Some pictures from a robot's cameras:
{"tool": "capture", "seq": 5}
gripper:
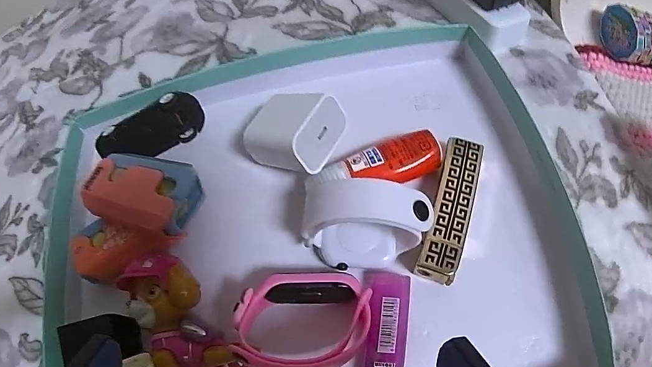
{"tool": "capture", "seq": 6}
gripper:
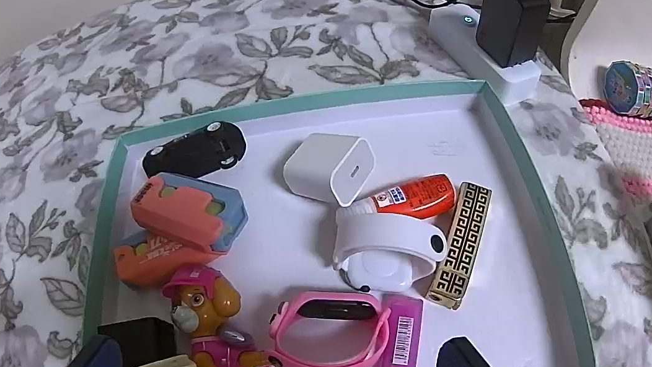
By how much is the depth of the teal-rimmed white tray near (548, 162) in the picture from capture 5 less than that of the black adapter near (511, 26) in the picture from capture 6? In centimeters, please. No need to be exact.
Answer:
5
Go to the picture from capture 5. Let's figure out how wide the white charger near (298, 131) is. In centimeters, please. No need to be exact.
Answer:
5
